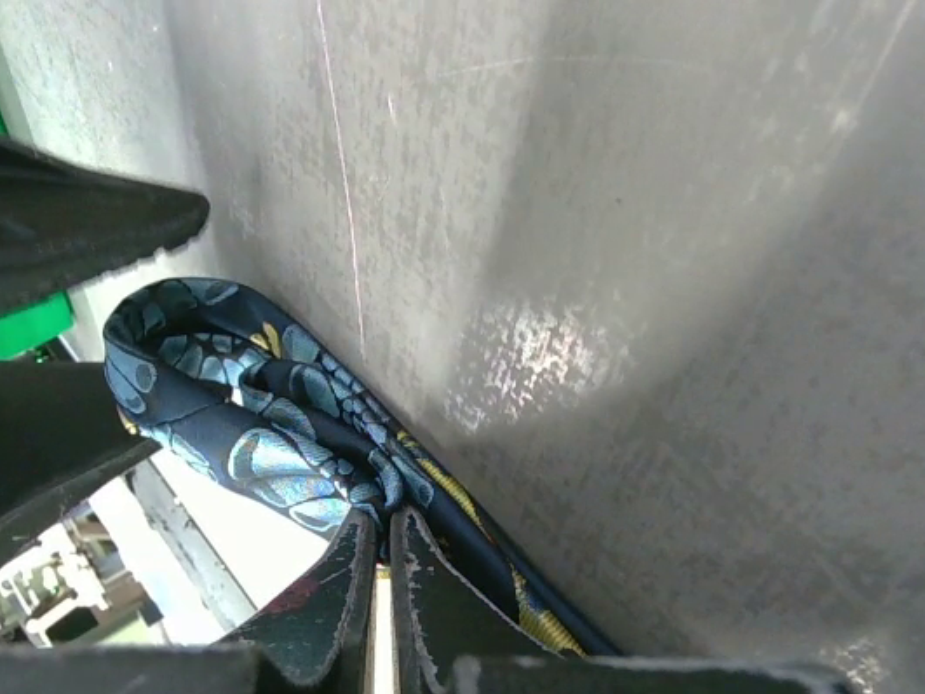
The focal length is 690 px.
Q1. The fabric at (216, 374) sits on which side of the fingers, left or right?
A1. left

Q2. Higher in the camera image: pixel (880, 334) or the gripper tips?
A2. pixel (880, 334)

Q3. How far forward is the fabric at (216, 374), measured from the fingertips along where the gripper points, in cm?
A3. ~3 cm

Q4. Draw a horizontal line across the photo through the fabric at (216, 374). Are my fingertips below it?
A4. yes

